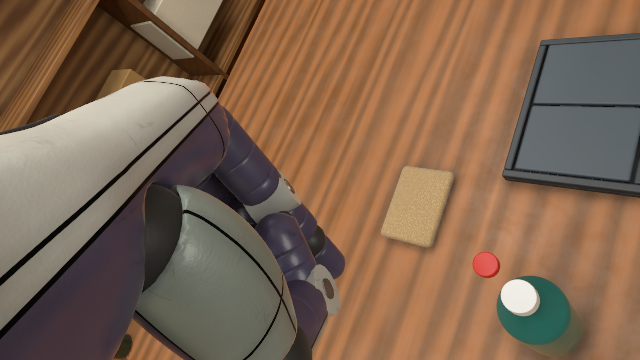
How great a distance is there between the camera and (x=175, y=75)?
1.94 m

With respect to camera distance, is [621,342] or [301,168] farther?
[301,168]

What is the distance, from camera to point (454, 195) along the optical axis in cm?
72.6

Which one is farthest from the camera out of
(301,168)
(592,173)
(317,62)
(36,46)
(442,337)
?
(36,46)

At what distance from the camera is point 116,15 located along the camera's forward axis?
1672 mm

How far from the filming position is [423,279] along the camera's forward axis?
696 millimetres

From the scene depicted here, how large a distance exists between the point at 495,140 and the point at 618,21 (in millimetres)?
268

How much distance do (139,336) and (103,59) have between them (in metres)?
1.17

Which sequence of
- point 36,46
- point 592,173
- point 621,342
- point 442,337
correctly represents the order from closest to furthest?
point 621,342 < point 592,173 < point 442,337 < point 36,46

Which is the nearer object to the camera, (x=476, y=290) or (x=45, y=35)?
(x=476, y=290)

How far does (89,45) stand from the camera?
5.415 feet

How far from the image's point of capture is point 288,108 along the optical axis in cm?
107.8

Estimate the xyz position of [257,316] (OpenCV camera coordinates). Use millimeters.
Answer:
(-13, 28, 88)

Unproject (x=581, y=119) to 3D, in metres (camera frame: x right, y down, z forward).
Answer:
(0.391, -0.090, 0.635)

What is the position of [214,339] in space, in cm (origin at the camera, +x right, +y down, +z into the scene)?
(-2.1, 3.2, 8.5)

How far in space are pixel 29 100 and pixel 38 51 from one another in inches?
11.49

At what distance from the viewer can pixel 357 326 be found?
727 millimetres

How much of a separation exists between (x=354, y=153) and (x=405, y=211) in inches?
7.84

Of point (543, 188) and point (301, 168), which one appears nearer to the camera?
point (543, 188)

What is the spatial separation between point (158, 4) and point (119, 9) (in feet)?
0.48

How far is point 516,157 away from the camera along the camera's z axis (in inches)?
26.84

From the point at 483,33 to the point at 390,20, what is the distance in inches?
9.61

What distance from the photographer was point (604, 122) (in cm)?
61.5
